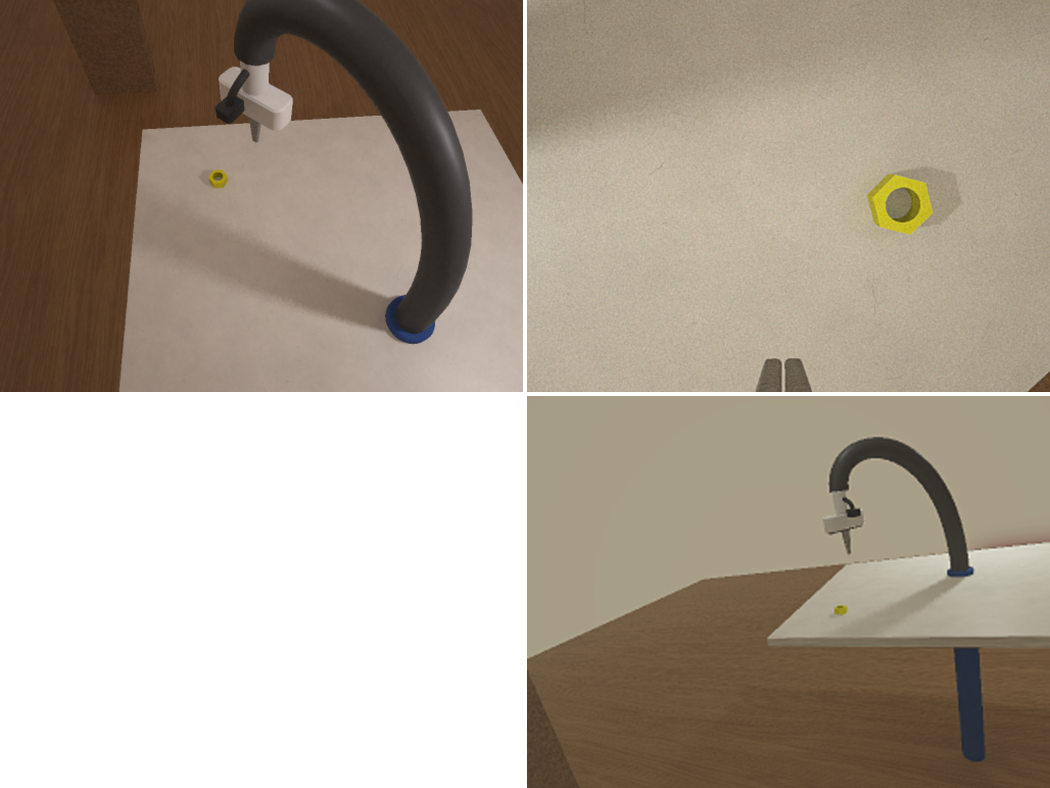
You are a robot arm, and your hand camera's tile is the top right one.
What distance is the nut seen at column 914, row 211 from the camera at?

28.9 centimeters

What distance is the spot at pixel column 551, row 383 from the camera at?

31.0 centimeters

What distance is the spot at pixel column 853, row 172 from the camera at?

29.9 centimeters

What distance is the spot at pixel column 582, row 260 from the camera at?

30.2 centimeters

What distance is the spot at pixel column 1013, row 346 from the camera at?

31.1 centimeters

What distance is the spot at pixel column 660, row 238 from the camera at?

30.1 centimeters

